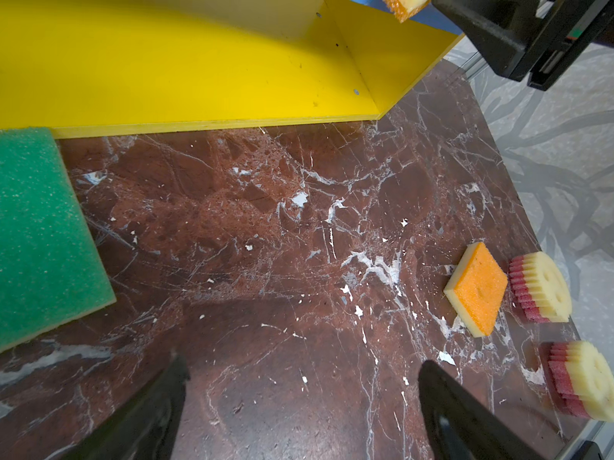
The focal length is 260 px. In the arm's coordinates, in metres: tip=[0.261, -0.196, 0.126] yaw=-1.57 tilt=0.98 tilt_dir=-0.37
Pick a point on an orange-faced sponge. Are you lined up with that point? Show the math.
Orange-faced sponge: at (477, 283)
Going straight down, the gripper lands at: (220, 366)
Gap right in the picture ≈ 0.324 m
Gap up in the picture ≈ 0.086 m
Picture right, in the arm's axes = (cos(yaw), sin(yaw)) = (cos(-1.57), sin(-1.57)) = (0.001, -1.000)
Picture up, in the arm's axes = (-sin(yaw), cos(yaw)) = (1.000, 0.001)
Move = gap right × picture right + gap up × picture up = 0.324 × (0.001, -1.000) + 0.086 × (1.000, 0.001) = (0.086, -0.324) m
New position = tip + move = (0.261, -0.196) + (0.086, -0.324) = (0.347, -0.520) m
Distance to move = √(0.086² + (-0.324)²) = 0.335 m
Lined up (within 0.02 m)? 0.335 ≥ 0.02, so no
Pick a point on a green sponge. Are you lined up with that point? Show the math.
Green sponge: at (20, 273)
Going straight down, the gripper lands at: (220, 366)
Gap right in the picture ≈ -0.118 m
Gap up in the picture ≈ 0.046 m
Picture right, in the arm's axes = (cos(yaw), sin(yaw)) = (cos(-1.57), sin(-1.57)) = (0.001, -1.000)
Picture up, in the arm's axes = (-sin(yaw), cos(yaw)) = (1.000, 0.001)
Move = gap right × picture right + gap up × picture up = -0.118 × (0.001, -1.000) + 0.046 × (1.000, 0.001) = (0.046, 0.118) m
New position = tip + move = (0.261, -0.196) + (0.046, 0.118) = (0.307, -0.078) m
Distance to move = √(0.046² + 0.118²) = 0.127 m
Lined up (within 0.02 m)? 0.127 ≥ 0.02, so no
